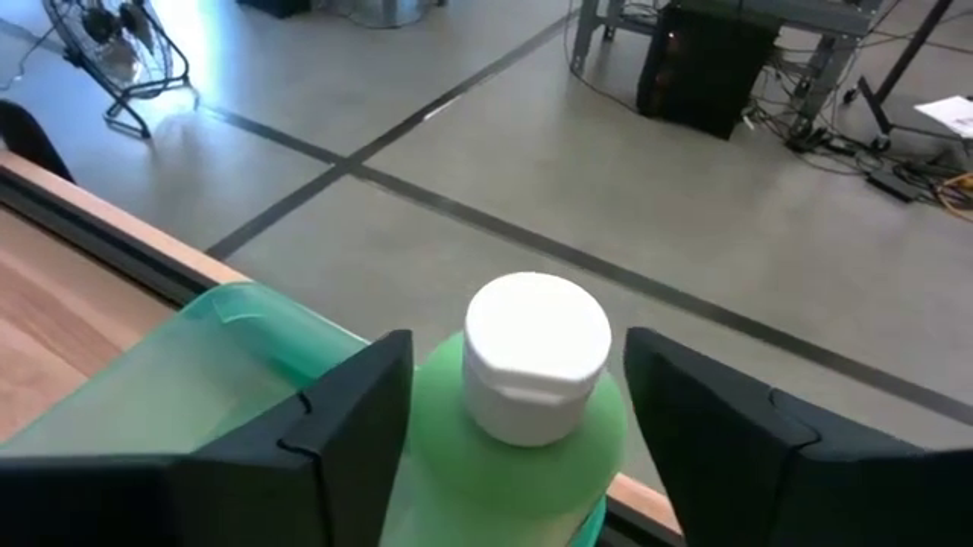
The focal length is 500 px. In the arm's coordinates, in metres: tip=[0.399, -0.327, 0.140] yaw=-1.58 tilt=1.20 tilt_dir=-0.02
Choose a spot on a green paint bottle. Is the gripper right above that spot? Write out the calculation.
Green paint bottle: at (523, 411)
Spot straight below the gripper: (531, 351)
Error right in the image ≈ -0.004 m
Error up in the image ≈ -0.019 m
Image right, in the arm's axes = (cos(yaw), sin(yaw)) = (cos(-1.58), sin(-1.58)) = (-0.009, -1.000)
Image up, in the arm's axes = (-sin(yaw), cos(yaw)) = (1.000, -0.009)
Move = error right * image right + error up * image up = -0.004 * (-0.009, -1.000) + (-0.019) * (1.000, -0.009) = (-0.019, 0.004) m
New position = tip + move = (0.399, -0.327) + (-0.019, 0.004) = (0.380, -0.323) m
Distance to move = sqrt((-0.019)^2 + 0.004^2) = 0.019 m
Lined up (within 0.02 m)? 0.019 < 0.02, so yes
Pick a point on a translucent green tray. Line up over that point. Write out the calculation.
Translucent green tray: at (228, 379)
Spot straight below the gripper: (531, 351)
Error right in the image ≈ -0.133 m
Error up in the image ≈ 0.075 m (measured in the arm's xy plane; from this camera angle, the point appears below the landing spot)
Image right, in the arm's axes = (cos(yaw), sin(yaw)) = (cos(-1.58), sin(-1.58)) = (-0.009, -1.000)
Image up, in the arm's axes = (-sin(yaw), cos(yaw)) = (1.000, -0.009)
Move = error right * image right + error up * image up = -0.133 * (-0.009, -1.000) + 0.075 * (1.000, -0.009) = (0.076, 0.132) m
New position = tip + move = (0.399, -0.327) + (0.076, 0.132) = (0.475, -0.195) m
Distance to move = sqrt(0.076^2 + 0.132^2) = 0.152 m
Lined up to begin with (within 0.02 m)? 0.152 >= 0.02, so no
